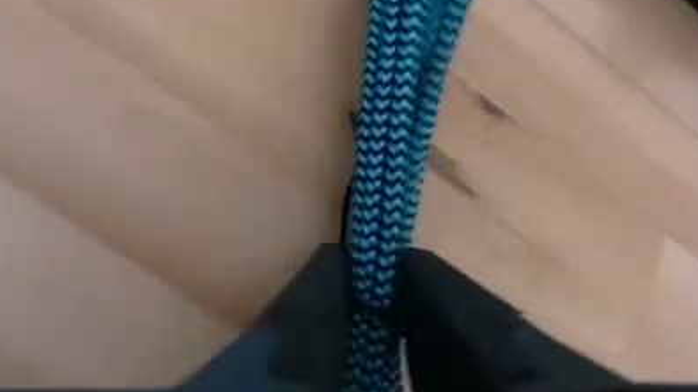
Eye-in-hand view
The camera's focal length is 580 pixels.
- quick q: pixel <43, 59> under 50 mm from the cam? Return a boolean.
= False
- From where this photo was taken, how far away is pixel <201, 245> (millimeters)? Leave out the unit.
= 103
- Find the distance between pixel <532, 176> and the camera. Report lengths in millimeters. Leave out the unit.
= 130
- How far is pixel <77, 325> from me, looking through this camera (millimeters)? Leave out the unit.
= 95
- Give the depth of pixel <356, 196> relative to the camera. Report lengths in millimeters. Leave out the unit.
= 104
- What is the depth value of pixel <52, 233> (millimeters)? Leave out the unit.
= 95
